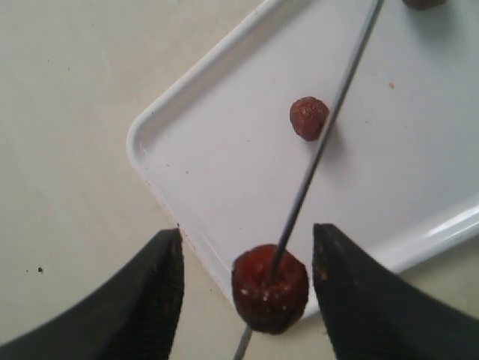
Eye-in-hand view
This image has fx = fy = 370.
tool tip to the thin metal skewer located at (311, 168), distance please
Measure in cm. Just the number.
14.4
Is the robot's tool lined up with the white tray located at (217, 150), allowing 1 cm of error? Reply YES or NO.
NO
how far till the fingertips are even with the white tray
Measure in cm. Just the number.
15.8
